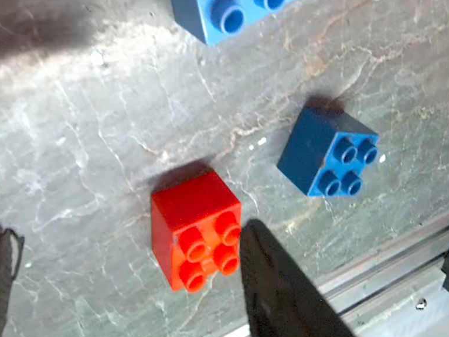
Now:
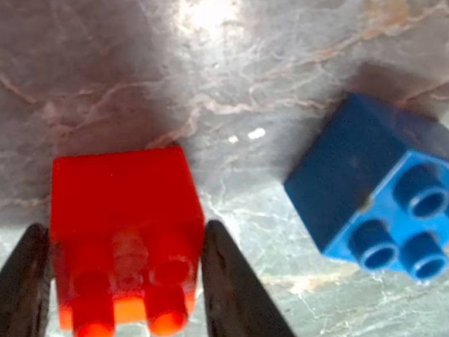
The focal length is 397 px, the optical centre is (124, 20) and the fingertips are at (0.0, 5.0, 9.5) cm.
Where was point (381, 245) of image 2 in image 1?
[332, 182]
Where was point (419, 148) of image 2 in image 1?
[340, 129]
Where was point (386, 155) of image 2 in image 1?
[326, 137]
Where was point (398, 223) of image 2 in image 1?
[337, 168]
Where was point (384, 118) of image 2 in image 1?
[320, 117]
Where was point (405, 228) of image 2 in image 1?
[341, 170]
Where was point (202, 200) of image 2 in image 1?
[239, 192]
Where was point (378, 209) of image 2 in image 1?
[328, 164]
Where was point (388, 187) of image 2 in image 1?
[330, 153]
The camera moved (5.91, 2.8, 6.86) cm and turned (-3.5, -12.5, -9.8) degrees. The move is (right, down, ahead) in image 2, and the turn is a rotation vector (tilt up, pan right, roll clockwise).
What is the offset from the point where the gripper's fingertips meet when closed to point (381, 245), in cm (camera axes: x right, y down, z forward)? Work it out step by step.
Same point in image 1: (332, 182)
Lens distortion: small, but non-square pixels can throw off triangulation
Depth ≈ 8.6 cm
Right of the camera ≈ 5.6 cm
Down from the camera ≈ 4.6 cm
From the fingertips = (right, down, depth) − fingertips = (5.6, 4.6, 8.6) − (0.0, 5.0, 9.5) = (5.6, -0.4, -0.9) cm
If I closed now, would that point be between the fingertips? no
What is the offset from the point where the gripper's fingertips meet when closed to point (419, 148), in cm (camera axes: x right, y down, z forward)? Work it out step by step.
Same point in image 1: (340, 129)
Lens distortion: small, but non-square pixels can throw off triangulation
Depth ≈ 8.3 cm
Right of the camera ≈ 6.2 cm
Down from the camera ≈ 2.5 cm
From the fingertips = (right, down, depth) − fingertips = (6.2, 2.5, 8.3) − (0.0, 5.0, 9.5) = (6.2, -2.5, -1.2) cm
If I closed now, would that point be between the fingertips? no
